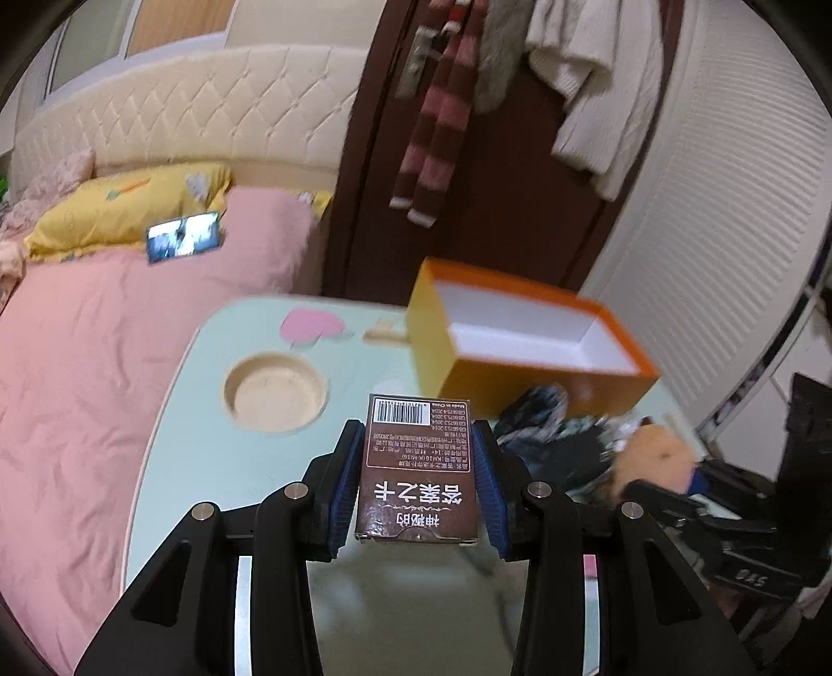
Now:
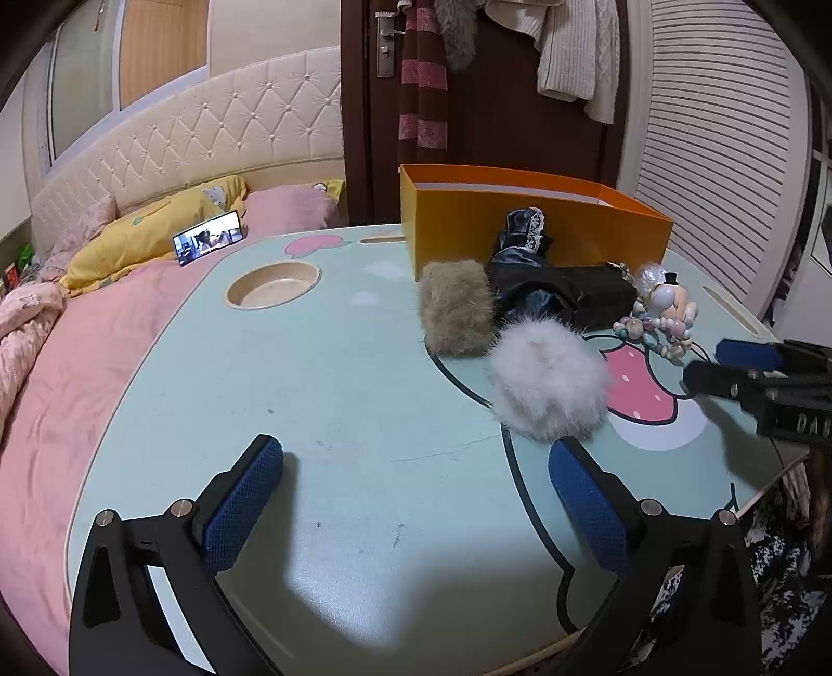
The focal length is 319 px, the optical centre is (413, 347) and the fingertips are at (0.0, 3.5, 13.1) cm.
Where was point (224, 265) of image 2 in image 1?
[214, 328]
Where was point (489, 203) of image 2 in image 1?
[519, 373]
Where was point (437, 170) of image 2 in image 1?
[460, 278]
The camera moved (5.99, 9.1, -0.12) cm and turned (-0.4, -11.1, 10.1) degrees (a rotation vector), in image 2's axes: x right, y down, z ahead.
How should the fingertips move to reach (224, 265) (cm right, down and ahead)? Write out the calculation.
In image 1: (214, 328)
Lens distortion: too large to triangulate
Depth by eye ≈ 26.1 cm
Right of the camera ≈ -18.2 cm
Down from the camera ≈ -7.9 cm
Offset = (right, down, depth) − fingertips = (-18.2, -7.9, 26.1) − (0.0, 3.5, 13.1) = (-18.2, -11.4, 13.0) cm
Between the fingers? no
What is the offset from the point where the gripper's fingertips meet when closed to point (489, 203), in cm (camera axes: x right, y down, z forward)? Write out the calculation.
In image 1: (519, 373)
Lens distortion: too large to triangulate
Depth by eye ≈ 18.7 cm
Right of the camera ≈ 5.0 cm
Down from the camera ≈ -9.4 cm
Offset = (right, down, depth) − fingertips = (5.0, -9.4, 18.7) − (0.0, 3.5, 13.1) = (5.0, -12.9, 5.6) cm
Between the fingers? no
